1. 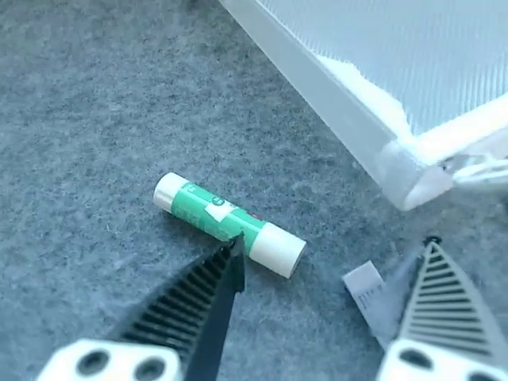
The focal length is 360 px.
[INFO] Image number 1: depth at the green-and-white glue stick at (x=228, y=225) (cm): 18.2
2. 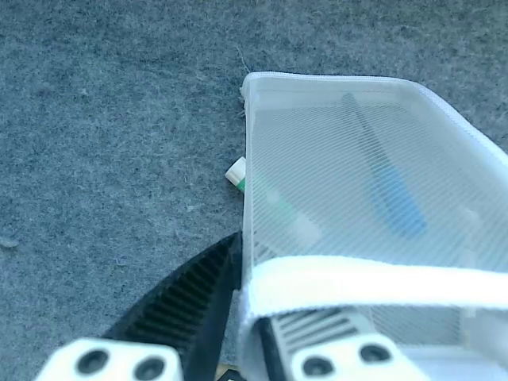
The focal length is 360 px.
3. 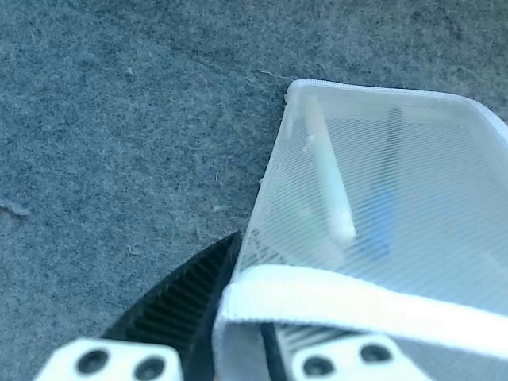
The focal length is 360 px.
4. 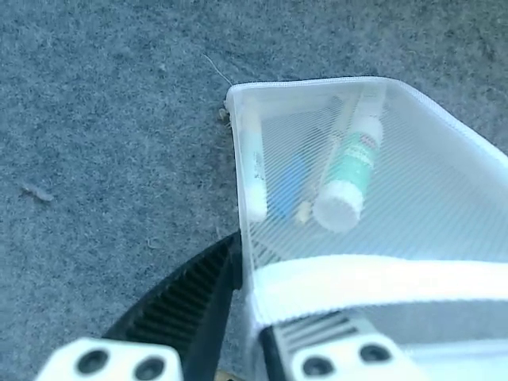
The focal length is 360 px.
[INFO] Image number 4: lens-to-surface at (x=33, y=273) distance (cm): 27.8
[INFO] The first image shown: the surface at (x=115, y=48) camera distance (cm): 24.5
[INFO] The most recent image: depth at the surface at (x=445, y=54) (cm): 25.7
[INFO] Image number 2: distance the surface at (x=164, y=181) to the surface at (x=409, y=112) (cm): 18.9
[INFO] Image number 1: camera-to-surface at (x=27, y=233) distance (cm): 21.2
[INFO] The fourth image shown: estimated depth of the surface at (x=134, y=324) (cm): 8.7
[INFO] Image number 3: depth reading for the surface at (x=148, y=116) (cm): 26.4
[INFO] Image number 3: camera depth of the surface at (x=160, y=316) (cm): 9.2
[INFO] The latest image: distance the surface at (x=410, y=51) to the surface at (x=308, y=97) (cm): 8.4
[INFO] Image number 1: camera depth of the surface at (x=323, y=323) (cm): 17.9
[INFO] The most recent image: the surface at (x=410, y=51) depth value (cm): 25.8
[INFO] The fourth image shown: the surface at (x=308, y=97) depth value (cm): 24.6
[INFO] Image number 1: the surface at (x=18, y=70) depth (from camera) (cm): 25.0
